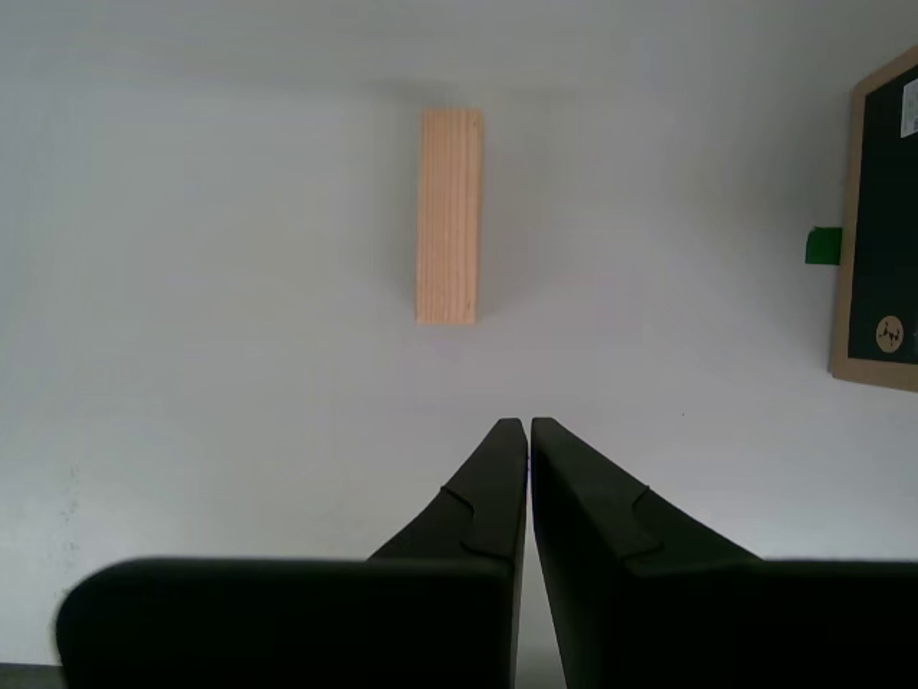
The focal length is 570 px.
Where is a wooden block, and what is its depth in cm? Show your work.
Position in the image: (448, 216)
Opposite edges: (446, 324), (452, 107)
Apparent span = sqrt((452 - 446)^2 + (324 - 107)^2) = 217 px
True span: about 12.2 cm
Distance from the camera = focal length * true span / apparent span = 570 * 12.2 / 217 = 32.0 cm
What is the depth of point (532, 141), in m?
0.379
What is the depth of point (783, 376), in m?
0.383
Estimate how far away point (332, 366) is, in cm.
39.0
